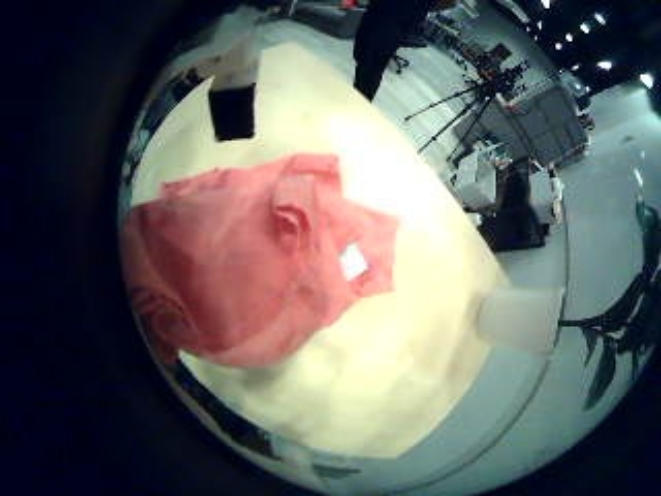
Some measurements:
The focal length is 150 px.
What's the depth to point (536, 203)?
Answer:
~74.8 cm
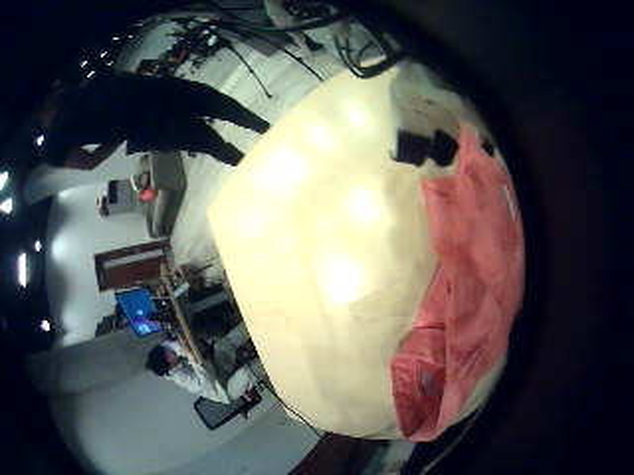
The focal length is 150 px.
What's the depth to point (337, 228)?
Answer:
~17.8 cm
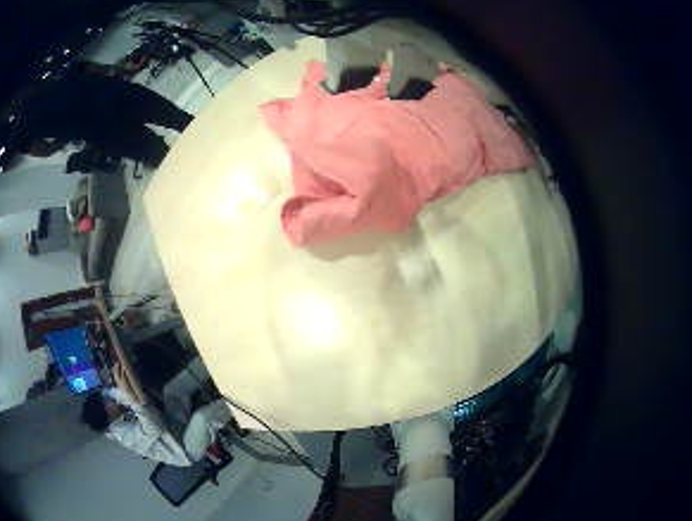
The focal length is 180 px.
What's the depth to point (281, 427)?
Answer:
~26.4 cm
